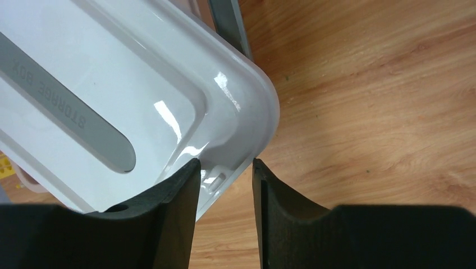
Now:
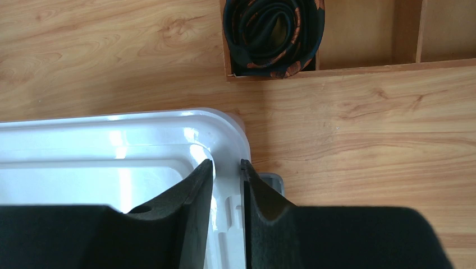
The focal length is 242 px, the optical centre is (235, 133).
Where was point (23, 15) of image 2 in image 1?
out of view
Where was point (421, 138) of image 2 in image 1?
out of view
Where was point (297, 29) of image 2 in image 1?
out of view
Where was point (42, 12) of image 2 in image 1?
out of view
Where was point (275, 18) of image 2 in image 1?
out of view
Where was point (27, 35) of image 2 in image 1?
out of view
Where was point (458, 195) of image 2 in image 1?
out of view
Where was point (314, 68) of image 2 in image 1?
out of view
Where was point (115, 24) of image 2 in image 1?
out of view
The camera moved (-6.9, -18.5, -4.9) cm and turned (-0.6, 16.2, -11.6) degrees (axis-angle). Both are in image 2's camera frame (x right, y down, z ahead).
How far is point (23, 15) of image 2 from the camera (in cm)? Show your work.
Match in image 1: out of view, so can't triangulate
Depth by eye ≈ 32.1 cm
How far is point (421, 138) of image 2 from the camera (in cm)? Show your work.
Match in image 1: out of view, so can't triangulate
Depth by eye ≈ 26.5 cm
